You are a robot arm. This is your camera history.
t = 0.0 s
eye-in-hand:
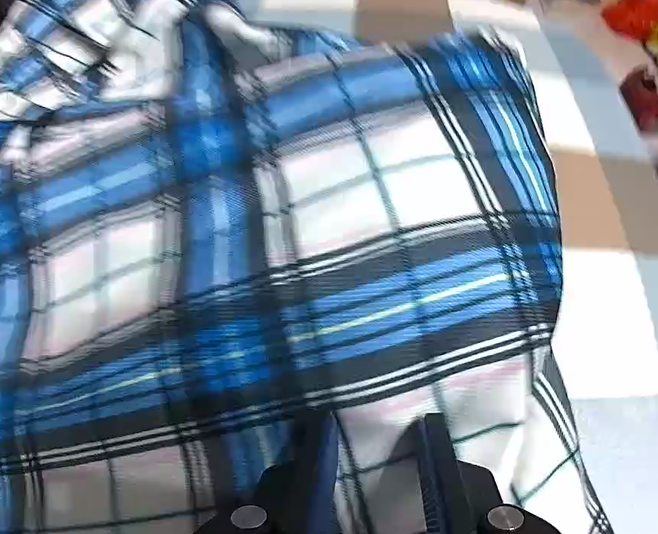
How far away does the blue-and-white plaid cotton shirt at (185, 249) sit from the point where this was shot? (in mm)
Approximately 151 mm
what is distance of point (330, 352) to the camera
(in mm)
Approximately 129 mm
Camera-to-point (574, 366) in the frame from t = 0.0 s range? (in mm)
Approximately 142 mm
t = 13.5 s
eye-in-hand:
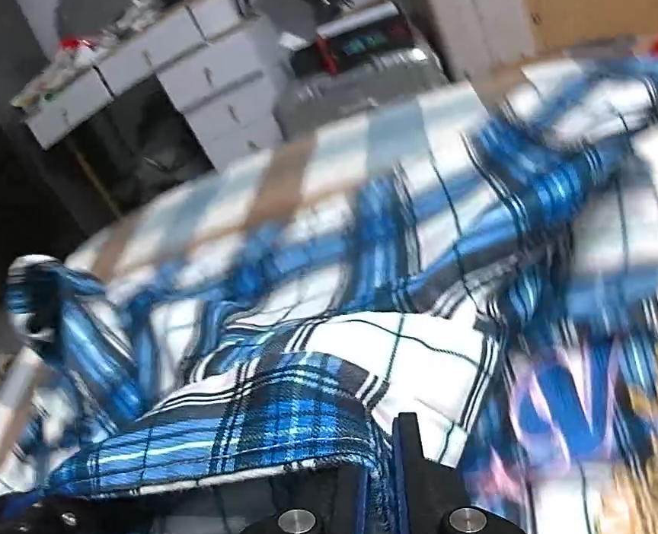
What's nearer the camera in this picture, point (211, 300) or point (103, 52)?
Point (211, 300)
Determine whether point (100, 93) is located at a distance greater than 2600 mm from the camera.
No
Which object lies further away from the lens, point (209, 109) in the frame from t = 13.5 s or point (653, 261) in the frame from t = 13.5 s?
Point (209, 109) in the frame from t = 13.5 s
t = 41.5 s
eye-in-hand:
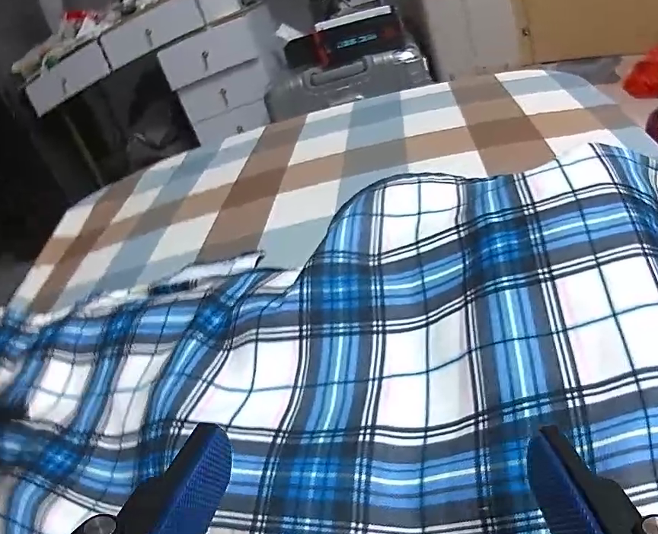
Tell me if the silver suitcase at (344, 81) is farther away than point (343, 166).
Yes
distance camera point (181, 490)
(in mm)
Approximately 81 mm
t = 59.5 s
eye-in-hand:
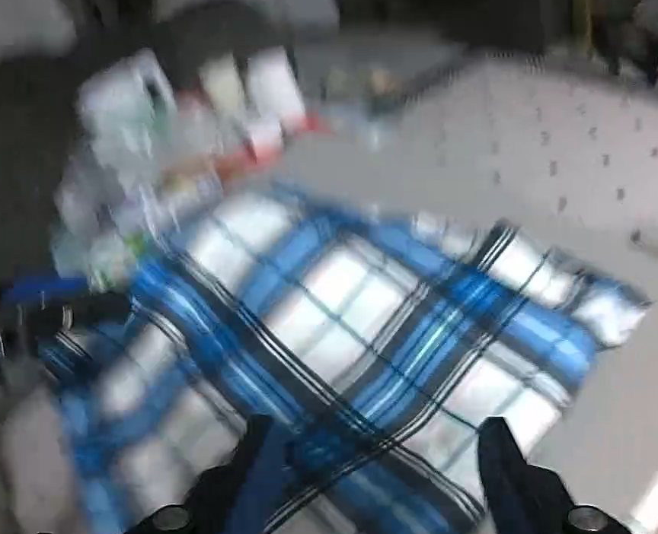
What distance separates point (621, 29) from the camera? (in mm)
Approximately 1178 mm
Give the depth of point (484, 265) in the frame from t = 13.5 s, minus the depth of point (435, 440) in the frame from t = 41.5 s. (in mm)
44 mm
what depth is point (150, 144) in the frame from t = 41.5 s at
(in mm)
Approximately 1639 mm
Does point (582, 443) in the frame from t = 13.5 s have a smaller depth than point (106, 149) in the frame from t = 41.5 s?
Yes
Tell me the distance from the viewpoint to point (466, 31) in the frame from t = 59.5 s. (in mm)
Approximately 1597 mm
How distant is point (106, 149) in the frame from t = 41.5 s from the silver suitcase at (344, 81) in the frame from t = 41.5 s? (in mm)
Approximately 1076 mm
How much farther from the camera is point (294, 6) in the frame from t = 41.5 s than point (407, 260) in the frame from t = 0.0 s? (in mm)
1400 mm
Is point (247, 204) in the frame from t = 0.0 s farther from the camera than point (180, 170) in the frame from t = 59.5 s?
No
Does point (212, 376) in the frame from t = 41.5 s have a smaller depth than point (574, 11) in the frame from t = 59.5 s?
Yes
